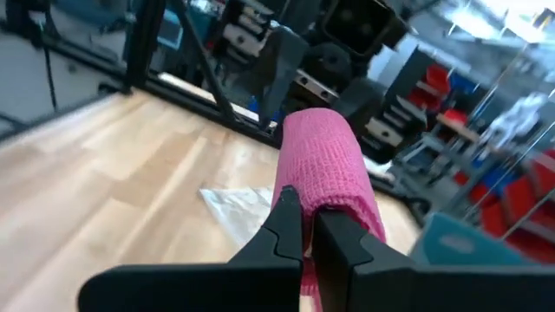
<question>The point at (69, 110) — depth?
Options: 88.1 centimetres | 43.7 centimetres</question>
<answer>43.7 centimetres</answer>
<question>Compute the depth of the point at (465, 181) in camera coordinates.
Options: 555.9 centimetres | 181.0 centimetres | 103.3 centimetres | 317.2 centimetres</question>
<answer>317.2 centimetres</answer>
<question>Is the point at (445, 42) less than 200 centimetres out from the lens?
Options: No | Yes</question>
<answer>No</answer>
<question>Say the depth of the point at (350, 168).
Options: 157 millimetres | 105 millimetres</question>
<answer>105 millimetres</answer>
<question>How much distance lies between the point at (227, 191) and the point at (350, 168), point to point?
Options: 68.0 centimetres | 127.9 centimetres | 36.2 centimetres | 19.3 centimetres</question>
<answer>36.2 centimetres</answer>
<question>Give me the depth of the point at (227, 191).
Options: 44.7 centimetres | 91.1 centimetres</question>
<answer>44.7 centimetres</answer>
